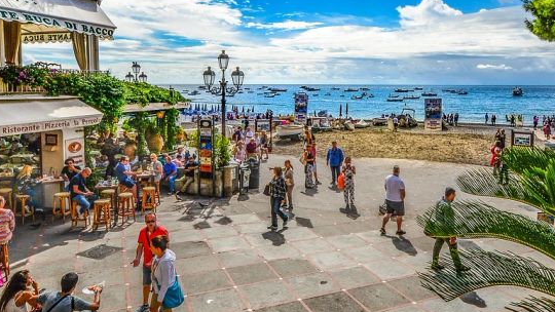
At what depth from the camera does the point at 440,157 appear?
20458 mm

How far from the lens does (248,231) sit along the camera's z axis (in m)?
10.3

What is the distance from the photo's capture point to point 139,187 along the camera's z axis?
40.0ft

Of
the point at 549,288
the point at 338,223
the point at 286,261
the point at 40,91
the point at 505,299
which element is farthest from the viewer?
the point at 40,91

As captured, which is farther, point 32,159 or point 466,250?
point 32,159

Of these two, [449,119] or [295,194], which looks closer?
[295,194]

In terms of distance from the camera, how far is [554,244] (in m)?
3.60

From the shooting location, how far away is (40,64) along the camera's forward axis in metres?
14.0

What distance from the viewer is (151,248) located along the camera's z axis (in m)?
6.69

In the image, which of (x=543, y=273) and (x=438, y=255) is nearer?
(x=543, y=273)

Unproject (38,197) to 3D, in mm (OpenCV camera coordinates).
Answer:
(-5661, 988, 11622)

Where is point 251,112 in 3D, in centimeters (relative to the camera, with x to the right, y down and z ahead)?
(-281, -491, 5225)

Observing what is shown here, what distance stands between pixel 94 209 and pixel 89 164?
3.84 m

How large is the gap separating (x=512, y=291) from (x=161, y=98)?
13.9 m

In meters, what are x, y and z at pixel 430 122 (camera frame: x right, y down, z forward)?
(10.35, -2.26, 30.43)

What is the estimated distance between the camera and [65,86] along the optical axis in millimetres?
13529

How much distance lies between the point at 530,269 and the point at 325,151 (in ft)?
62.8

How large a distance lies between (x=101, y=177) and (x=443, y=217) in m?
11.8

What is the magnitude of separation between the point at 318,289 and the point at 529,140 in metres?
13.0

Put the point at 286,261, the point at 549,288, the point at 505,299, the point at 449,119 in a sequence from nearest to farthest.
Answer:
the point at 549,288, the point at 505,299, the point at 286,261, the point at 449,119

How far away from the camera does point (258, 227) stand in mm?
10585

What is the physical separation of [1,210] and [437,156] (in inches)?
684

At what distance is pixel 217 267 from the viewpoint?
820cm
